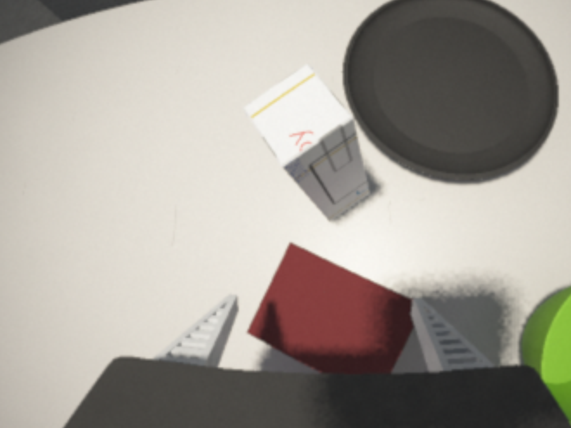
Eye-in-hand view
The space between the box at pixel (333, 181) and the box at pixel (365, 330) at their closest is 2.1 centimetres.
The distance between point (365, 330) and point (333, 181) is 8.3 centimetres.
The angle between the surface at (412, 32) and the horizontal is 1 deg.
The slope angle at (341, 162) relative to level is 90 deg.
